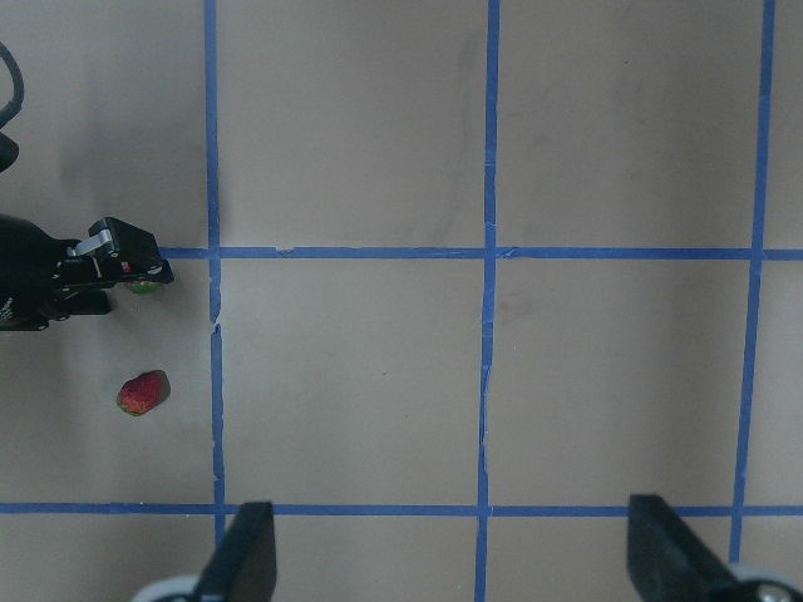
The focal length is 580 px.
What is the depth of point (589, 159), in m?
0.51
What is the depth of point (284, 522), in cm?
54.2
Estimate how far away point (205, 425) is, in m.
0.53
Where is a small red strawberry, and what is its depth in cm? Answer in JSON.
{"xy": [146, 391], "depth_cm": 50.6}
